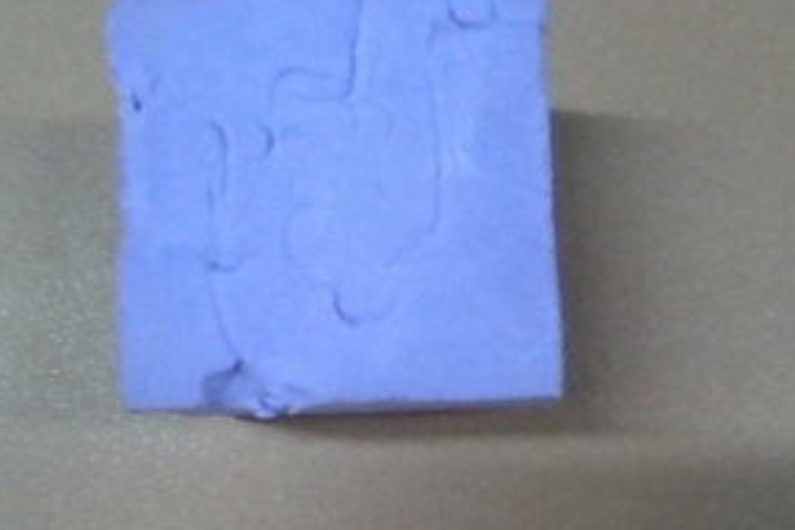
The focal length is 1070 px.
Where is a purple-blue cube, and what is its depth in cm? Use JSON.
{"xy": [340, 249], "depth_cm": 14.9}
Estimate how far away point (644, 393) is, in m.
0.204
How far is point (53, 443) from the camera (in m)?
0.209
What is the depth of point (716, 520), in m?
0.204
